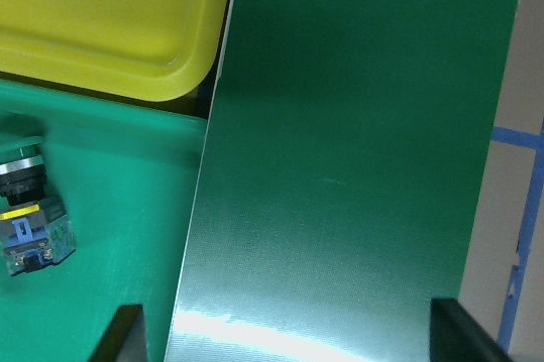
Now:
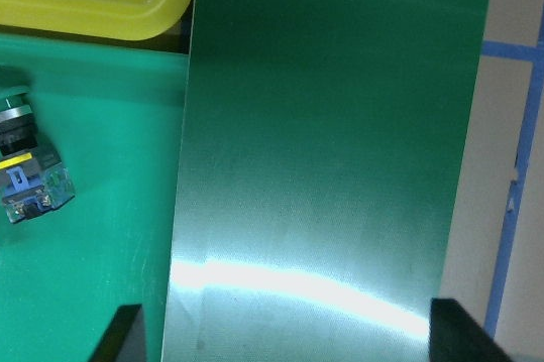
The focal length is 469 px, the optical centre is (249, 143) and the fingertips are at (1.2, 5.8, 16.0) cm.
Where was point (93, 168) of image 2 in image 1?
[97, 223]
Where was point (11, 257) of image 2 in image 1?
[4, 309]
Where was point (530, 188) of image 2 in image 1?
[531, 274]
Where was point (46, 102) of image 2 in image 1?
[58, 154]
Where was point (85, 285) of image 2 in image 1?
[76, 344]
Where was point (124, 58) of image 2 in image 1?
[140, 117]
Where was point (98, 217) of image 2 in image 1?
[97, 273]
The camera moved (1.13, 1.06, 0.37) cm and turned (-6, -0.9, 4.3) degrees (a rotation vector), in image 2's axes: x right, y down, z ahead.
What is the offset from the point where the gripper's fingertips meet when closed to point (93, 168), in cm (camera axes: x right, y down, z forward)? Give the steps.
In image 1: (97, 223)
Lens distortion: small
Without the rotation = (97, 223) rotated by (6, 0.9, -4.3) degrees = (112, 184)
Parallax in x = 112 - 93 = 19 px
Pixels from centre = 112 - 249 = -137 px
Depth = (focal length * move right - pixels from centre * move ahead) / parallax = (469 * 1.13 - (-137) * 0.37) / 19 = (529.97 - (-50.69)) / 19 = 580.66 / 19 = 30.6 cm
Right of the camera = (x - centre x) * depth / focal length = (93 - 249) * 30.6 / 469 = -10.2 cm
Down from the camera = (y - centre y) * depth / focal length = (168 - 143) * 30.6 / 469 = 1.6 cm
Offset = (right, down, depth) - fingertips = (-10.2, 1.6, 30.6) - (1.2, 5.8, 16.0) = (-11.4, -4.2, 14.6) cm
Would closing now pinch that exact spot? no
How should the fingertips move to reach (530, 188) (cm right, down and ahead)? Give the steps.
In image 1: (531, 274)
Lens distortion: small, but the point shifts too little to triangulate reliably
Depth by eye ~ 33.0 cm
Right of the camera = (x - centre x) * depth / focal length = (530 - 249) * 33.0 / 469 = 19.8 cm
Down from the camera = (y - centre y) * depth / focal length = (188 - 143) * 33.0 / 469 = 3.2 cm
Offset = (right, down, depth) - fingertips = (19.8, 3.2, 33.0) - (1.2, 5.8, 16.0) = (18.6, -2.6, 17.0) cm
Would closing now pinch that exact spot? no
